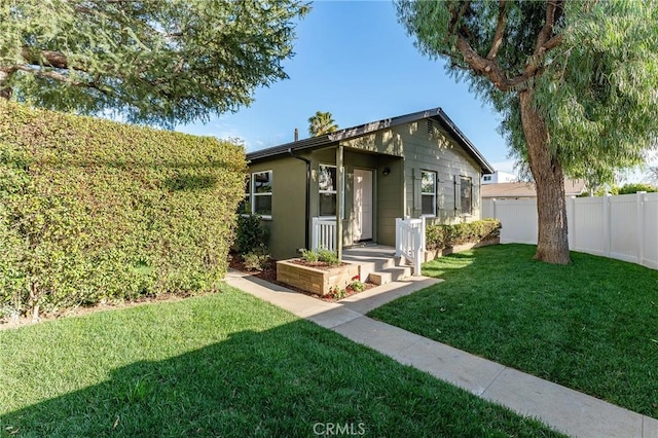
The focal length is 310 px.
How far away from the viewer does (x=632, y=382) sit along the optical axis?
2926 mm

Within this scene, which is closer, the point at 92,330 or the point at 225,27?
the point at 92,330

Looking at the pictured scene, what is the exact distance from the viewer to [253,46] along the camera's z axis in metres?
8.33

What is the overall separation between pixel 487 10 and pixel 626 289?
22.6 ft

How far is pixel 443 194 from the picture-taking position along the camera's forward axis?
1087 centimetres

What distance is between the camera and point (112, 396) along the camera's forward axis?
2.61 m

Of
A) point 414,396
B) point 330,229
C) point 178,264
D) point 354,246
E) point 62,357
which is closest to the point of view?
point 414,396

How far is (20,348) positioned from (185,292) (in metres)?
2.35

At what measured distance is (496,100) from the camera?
9.23m

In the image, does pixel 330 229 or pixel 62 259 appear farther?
pixel 330 229

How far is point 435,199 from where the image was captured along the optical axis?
34.4 ft

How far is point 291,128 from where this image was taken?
18453 mm

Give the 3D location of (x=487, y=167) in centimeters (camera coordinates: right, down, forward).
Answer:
(664, -217, 1299)

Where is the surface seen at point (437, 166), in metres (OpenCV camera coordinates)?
(3.70, -1.80, 10.59)

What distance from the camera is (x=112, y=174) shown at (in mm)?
4641

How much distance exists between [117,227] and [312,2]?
7.50 m

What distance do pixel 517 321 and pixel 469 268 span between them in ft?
11.1

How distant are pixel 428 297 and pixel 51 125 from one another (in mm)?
6156

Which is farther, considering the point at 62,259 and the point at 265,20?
the point at 265,20

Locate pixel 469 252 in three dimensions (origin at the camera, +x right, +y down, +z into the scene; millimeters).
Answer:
(4557, 1085, 10086)

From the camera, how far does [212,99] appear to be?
9.65m

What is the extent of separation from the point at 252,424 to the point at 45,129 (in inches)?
178

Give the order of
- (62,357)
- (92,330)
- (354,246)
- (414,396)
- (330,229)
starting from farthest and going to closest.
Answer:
(354,246) > (330,229) > (92,330) > (62,357) > (414,396)
